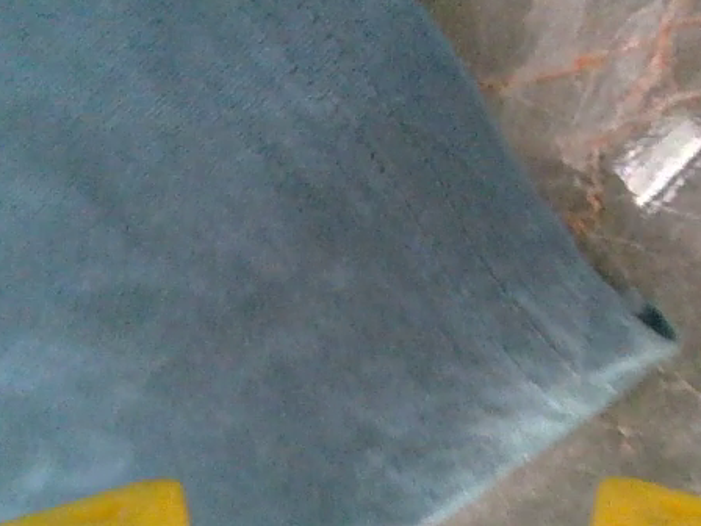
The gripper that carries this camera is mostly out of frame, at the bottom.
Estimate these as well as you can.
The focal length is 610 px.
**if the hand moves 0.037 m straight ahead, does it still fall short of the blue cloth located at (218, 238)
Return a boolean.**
False

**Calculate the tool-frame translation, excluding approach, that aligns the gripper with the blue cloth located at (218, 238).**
Left: 0.027 m, up: 0.036 m

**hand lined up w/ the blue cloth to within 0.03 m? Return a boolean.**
False

